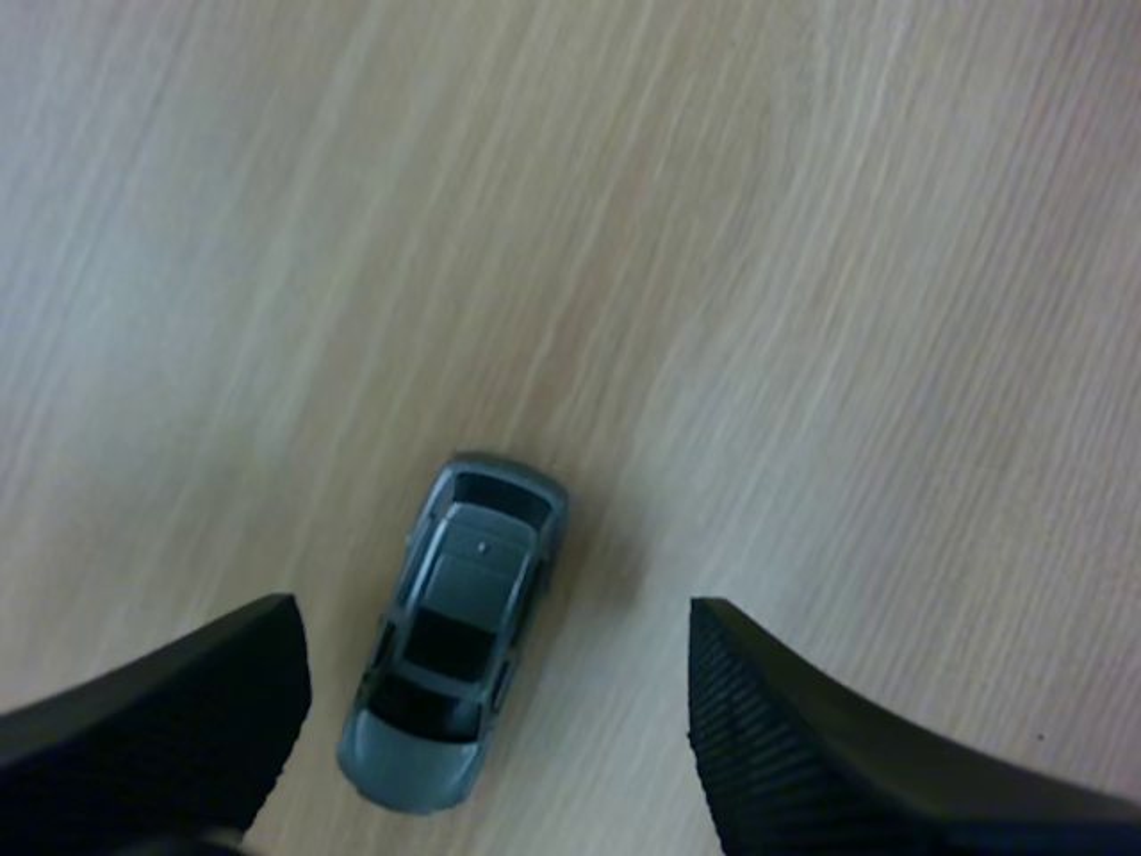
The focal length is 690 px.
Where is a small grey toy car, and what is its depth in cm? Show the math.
Location: (450, 628)
Opposite edges: (394, 808), (512, 462)
Span in the image = √((512 − 394)² + (808 − 462)²) = 366 px
Real span ≈ 6.8 cm
Distance from the camera = focal length × real span ÷ span in the image = 690 × 6.8 ÷ 366 = 12.8 cm
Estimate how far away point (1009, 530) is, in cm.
15.4
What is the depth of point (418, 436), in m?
0.14
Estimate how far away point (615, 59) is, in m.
0.13
